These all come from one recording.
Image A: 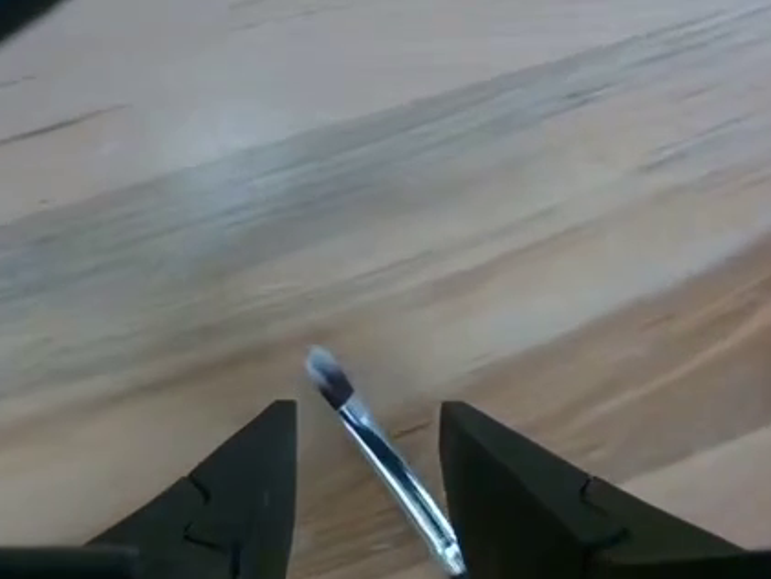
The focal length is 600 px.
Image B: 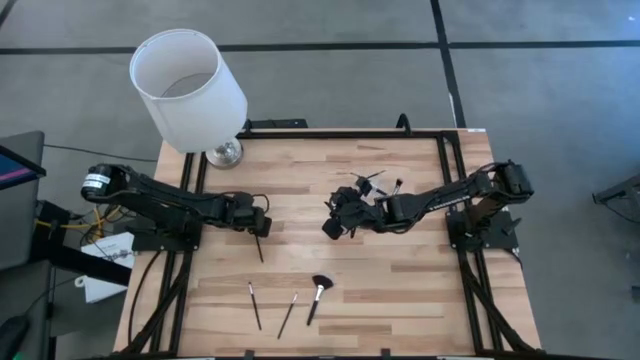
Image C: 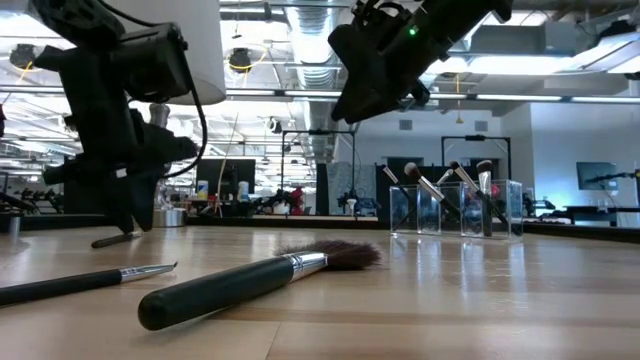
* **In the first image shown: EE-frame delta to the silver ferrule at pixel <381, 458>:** Right: 3mm, down: 11mm and forward: 8mm
